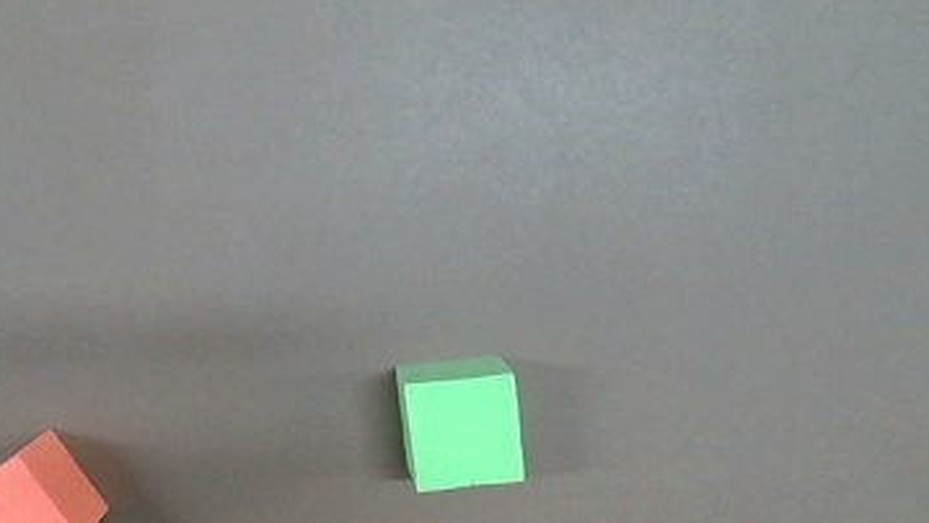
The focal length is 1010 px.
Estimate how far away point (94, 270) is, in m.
0.580
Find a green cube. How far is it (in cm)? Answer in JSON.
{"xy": [464, 438], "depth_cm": 53.4}
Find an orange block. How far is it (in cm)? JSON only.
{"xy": [37, 503], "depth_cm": 53.8}
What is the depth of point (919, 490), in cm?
59.8
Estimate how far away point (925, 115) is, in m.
0.569
